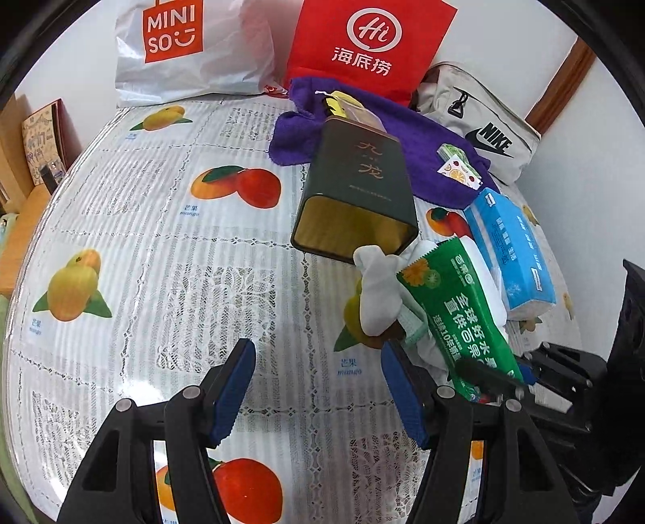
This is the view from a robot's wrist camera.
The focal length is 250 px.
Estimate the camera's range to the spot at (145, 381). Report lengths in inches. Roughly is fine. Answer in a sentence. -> Relative to the camera, the spot at (145, 381) sits at a depth of 5 in.
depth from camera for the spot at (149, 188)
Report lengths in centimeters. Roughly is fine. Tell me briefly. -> The depth of the spot at (149, 188) is 18 cm.
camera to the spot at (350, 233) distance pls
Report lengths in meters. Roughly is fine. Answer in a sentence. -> The spot at (350, 233) lies at roughly 0.17 m from the camera.
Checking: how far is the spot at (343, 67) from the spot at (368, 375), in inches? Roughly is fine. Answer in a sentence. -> The actual distance between the spot at (343, 67) and the spot at (368, 375) is close to 17 in.
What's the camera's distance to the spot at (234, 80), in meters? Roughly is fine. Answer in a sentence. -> Measured from the camera, the spot at (234, 80) is 0.25 m away.
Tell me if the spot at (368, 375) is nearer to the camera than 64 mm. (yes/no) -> No
